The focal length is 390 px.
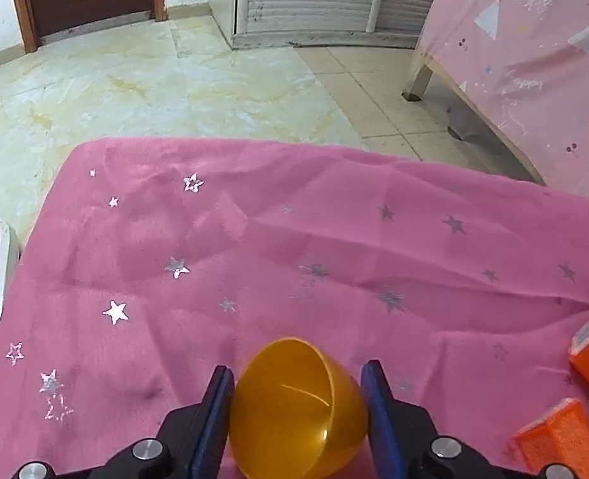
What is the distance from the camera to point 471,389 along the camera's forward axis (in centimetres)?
13.9

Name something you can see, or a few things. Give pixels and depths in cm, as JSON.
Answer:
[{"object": "smooth orange plastic bowl", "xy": [297, 422], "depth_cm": 10.5}, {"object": "pink star-print tablecloth", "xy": [294, 241], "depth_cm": 17.2}]

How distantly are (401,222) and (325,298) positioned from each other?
0.060 m

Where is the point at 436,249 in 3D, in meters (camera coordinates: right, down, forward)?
(0.069, 0.004, 0.180)

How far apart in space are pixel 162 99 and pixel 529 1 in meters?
1.445

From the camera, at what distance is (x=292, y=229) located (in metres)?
0.176

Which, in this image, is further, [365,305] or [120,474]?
[365,305]

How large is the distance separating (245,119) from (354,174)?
1.332 meters

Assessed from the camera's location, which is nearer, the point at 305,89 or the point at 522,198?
the point at 522,198

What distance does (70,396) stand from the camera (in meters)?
0.118

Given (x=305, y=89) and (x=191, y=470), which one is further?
(x=305, y=89)

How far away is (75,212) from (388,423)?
165 mm

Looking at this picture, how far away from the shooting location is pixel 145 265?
0.513ft

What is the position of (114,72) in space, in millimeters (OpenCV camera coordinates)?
(-852, -822, 1611)

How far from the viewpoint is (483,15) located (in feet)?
3.748

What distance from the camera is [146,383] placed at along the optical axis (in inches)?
4.96

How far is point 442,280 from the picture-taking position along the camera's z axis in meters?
0.169

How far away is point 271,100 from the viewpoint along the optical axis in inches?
60.78
